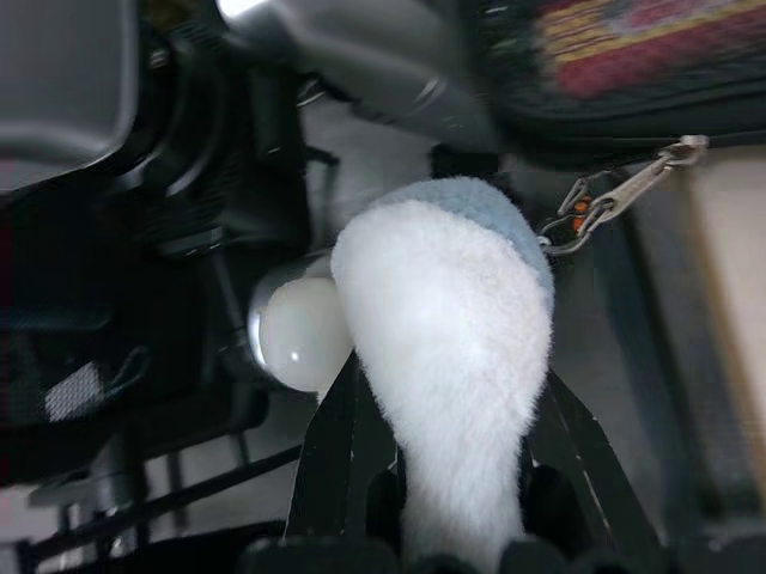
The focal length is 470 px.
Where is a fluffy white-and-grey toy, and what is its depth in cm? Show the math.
Location: (443, 274)
Opposite edges: (376, 398), (547, 355)
Apparent span = sqrt((547 - 376)^2 + (398 - 355)^2) = 176 px
Real span ≈ 2.6 cm
Distance = focal length * real span / apparent span = 470 * 2.6 / 176 = 6.9 cm
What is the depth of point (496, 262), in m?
0.070
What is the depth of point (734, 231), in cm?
14.5
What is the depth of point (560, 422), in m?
0.066
